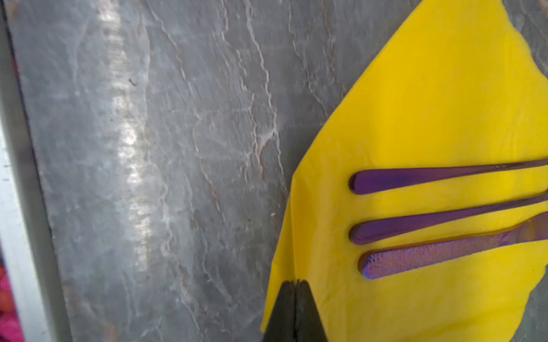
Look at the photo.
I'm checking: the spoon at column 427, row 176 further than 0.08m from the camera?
yes
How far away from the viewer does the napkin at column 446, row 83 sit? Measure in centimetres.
about 12.1cm
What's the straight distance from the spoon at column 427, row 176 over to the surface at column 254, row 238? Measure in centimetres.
about 10.1cm
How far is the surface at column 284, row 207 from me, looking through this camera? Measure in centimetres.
about 11.8cm
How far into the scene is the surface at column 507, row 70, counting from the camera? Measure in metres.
about 0.128m
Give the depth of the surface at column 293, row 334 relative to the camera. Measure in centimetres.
about 7.1cm
